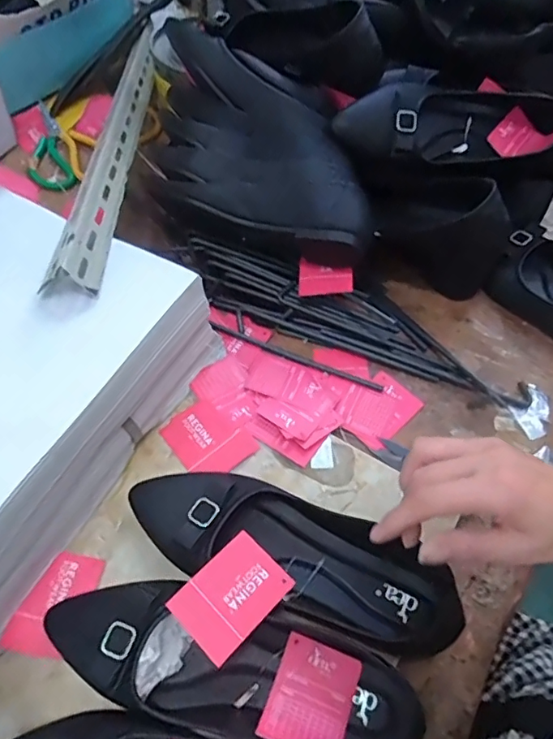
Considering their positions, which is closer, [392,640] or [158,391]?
[392,640]

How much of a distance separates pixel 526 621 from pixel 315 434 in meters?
0.277

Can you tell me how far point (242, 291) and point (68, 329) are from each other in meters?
0.202

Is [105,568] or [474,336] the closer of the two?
[105,568]

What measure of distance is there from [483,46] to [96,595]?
63.5 cm

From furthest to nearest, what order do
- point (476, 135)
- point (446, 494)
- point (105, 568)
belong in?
point (476, 135)
point (105, 568)
point (446, 494)

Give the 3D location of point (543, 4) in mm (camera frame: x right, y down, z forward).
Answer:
(287, -392, 557)

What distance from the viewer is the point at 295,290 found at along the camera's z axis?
0.561 m

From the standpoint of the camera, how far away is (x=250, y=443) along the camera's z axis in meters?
0.477

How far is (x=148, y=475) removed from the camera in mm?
458

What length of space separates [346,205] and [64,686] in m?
0.465

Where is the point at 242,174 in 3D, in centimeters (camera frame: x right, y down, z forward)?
(-3.4, -20.0, 53.1)

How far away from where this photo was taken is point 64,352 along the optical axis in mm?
415

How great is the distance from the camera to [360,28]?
51.0 cm

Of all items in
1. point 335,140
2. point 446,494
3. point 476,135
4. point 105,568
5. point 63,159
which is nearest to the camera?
point 446,494

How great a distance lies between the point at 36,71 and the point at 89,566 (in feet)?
2.272

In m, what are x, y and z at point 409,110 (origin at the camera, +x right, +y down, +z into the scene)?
(0.132, -0.258, 0.516)

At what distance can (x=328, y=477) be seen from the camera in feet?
1.515

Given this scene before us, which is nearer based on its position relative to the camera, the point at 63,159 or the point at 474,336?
the point at 474,336

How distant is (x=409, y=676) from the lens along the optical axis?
38.7 cm

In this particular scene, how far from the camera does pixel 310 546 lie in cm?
41.9

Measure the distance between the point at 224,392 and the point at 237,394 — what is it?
0.013 metres

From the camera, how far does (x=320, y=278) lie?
21.37 inches
